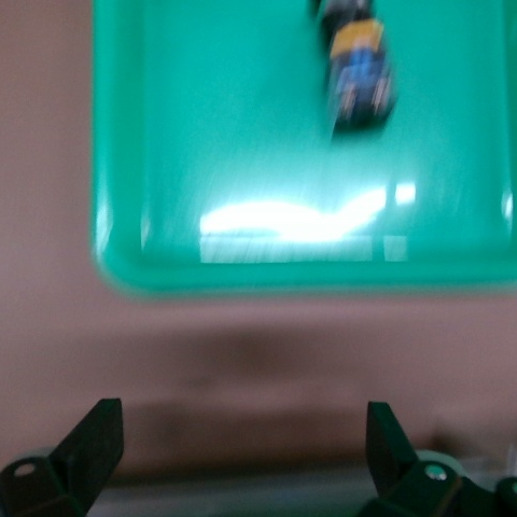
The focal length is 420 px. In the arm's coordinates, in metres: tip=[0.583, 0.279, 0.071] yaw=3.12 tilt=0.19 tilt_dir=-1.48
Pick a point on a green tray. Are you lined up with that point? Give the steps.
Green tray: pixel (228, 189)
Going straight down, the gripper lands at: (259, 374)
Error right in the image ≈ -0.016 m
Error up in the image ≈ 0.108 m
Image right, in the arm's axes = (cos(yaw), sin(yaw)) = (cos(3.12), sin(3.12)) = (-1.000, 0.022)
Image up, in the arm's axes = (-sin(yaw), cos(yaw)) = (-0.022, -1.000)
Move = error right × image right + error up × image up = -0.016 × (-1.000, 0.022) + 0.108 × (-0.022, -1.000) = (0.014, -0.108) m
Target = tip + move = (0.583, 0.279) + (0.014, -0.108) = (0.597, 0.171) m
Length of the move = √(0.014² + (-0.108)²) = 0.109 m
Lined up (within 0.02 m)? 0.109 ≥ 0.02, so no
